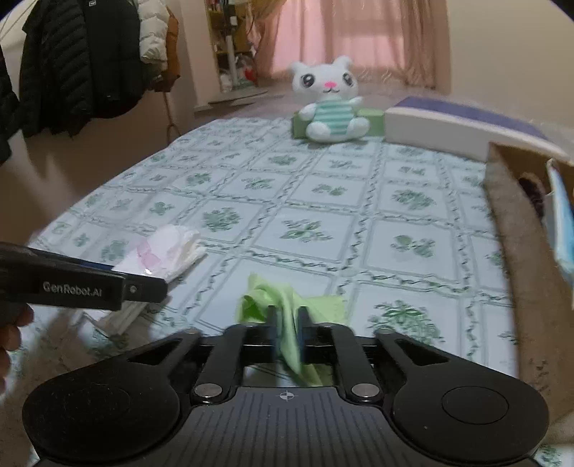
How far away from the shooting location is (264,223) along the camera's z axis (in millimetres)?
272

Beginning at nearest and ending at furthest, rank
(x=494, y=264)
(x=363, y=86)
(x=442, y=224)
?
(x=494, y=264) → (x=442, y=224) → (x=363, y=86)

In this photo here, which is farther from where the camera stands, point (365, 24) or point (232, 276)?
point (365, 24)

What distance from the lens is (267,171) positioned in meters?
0.380

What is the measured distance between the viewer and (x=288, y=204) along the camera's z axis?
0.295 meters

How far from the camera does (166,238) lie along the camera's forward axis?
22.5 cm

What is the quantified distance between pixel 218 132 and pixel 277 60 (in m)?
1.705

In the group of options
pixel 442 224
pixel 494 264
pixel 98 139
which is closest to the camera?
pixel 494 264

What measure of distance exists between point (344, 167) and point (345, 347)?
329 mm

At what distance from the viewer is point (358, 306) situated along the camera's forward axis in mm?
177

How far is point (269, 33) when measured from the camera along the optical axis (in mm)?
1639

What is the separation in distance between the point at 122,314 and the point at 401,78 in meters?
2.080

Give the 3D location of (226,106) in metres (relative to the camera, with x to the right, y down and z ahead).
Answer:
(-0.348, -0.841, 1.410)

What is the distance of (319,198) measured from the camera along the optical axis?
300mm

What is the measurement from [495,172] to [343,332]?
11.40 inches

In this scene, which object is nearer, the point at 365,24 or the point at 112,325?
the point at 112,325

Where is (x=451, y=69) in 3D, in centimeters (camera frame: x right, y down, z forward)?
(76.2, -82.1, 85.4)

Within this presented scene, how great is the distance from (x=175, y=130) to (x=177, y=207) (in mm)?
1397

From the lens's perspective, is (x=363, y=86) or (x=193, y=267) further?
(x=363, y=86)

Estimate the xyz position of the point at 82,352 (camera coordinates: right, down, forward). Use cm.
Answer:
(-16.5, 8.5, 16.0)

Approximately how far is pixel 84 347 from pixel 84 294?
10.9 centimetres

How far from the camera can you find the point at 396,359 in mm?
68

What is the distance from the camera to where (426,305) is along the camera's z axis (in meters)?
0.168
